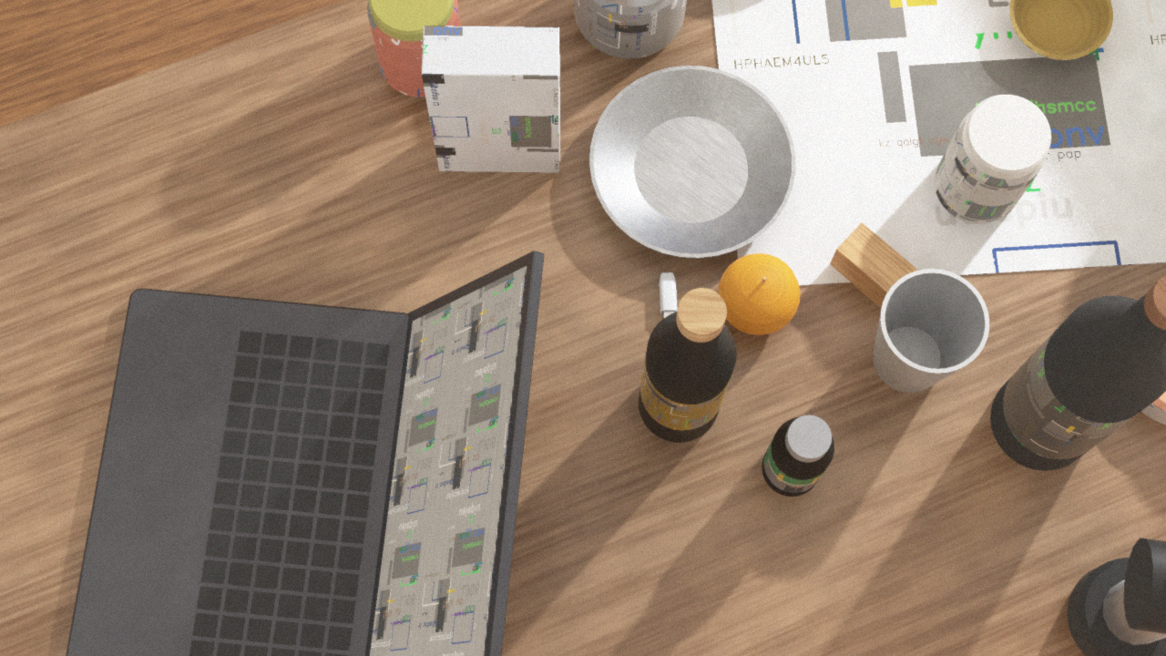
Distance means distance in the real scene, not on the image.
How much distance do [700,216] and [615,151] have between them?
3.24 inches

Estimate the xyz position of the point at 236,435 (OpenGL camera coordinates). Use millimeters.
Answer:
(-252, -78, -1263)

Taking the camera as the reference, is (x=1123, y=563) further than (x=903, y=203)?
No

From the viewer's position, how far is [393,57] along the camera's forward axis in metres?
1.290

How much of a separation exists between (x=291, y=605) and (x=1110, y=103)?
28.91 inches

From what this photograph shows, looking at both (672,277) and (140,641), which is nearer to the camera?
(140,641)

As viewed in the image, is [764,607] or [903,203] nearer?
[764,607]

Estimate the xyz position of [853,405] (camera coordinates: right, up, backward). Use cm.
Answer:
(20.0, -5.8, -128.8)

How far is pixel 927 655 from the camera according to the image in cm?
123.6

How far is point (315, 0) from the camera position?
88.80 inches

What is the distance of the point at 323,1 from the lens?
7.399 ft

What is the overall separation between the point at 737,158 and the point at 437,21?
25.6cm

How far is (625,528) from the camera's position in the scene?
1.260 meters

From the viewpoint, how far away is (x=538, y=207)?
133.0 cm

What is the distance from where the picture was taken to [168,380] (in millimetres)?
1276

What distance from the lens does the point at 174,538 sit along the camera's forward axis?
1.242 m

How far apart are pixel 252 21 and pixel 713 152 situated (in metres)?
1.083
